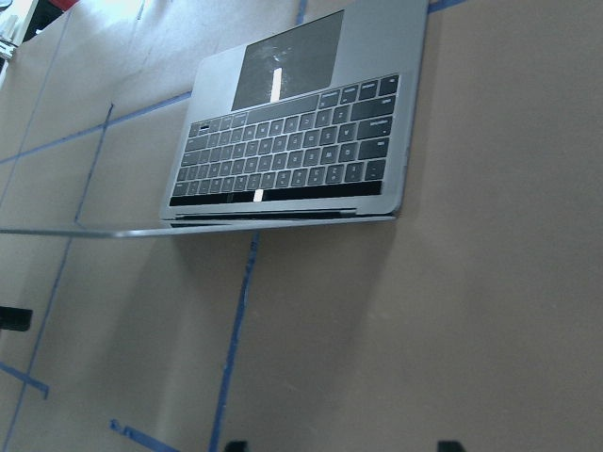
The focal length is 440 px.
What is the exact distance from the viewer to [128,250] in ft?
1.769

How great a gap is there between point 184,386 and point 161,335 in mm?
67

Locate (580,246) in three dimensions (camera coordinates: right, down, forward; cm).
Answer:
(15.3, 1.2, 23.9)

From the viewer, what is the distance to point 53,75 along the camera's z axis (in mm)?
969

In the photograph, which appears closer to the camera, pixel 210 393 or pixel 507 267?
pixel 507 267

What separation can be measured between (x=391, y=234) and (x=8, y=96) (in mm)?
1284

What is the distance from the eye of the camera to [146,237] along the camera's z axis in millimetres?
523

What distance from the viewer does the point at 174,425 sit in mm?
394

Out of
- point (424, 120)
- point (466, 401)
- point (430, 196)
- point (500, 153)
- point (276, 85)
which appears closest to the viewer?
point (466, 401)

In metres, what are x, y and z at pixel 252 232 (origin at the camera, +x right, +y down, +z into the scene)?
(-0.048, 0.007, 0.410)

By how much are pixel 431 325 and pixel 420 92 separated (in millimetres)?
177

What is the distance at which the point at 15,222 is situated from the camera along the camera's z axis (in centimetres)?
83.2

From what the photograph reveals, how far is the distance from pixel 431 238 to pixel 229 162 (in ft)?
0.781

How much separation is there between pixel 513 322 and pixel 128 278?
0.425m

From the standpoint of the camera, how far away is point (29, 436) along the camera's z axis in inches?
21.66

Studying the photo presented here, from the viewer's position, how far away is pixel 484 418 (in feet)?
0.796

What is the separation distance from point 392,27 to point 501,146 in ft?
0.498

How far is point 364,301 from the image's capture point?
31.2 cm

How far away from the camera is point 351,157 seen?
0.350 meters

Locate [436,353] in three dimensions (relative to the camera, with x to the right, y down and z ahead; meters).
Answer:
(0.083, 0.080, 0.270)

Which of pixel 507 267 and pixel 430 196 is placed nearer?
pixel 507 267

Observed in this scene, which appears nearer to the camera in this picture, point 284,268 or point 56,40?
point 284,268

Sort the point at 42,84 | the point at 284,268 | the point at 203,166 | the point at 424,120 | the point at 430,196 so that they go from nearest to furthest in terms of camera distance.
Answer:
the point at 430,196, the point at 424,120, the point at 284,268, the point at 203,166, the point at 42,84
